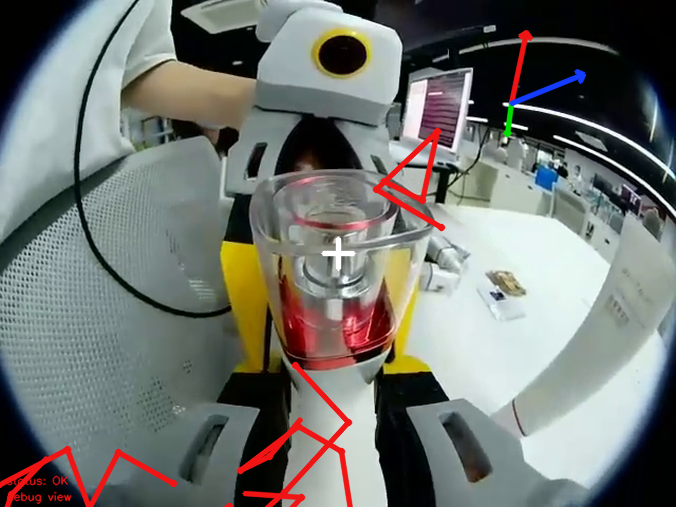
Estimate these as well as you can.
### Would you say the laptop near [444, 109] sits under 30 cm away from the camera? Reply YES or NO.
NO

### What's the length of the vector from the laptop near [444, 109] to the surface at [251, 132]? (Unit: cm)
55.8

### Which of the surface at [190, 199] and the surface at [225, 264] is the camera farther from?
surface at [190, 199]

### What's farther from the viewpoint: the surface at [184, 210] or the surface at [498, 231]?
surface at [498, 231]

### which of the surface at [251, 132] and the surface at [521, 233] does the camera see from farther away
surface at [521, 233]

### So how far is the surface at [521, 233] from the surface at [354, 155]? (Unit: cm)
61.3

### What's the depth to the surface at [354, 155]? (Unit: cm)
11.2

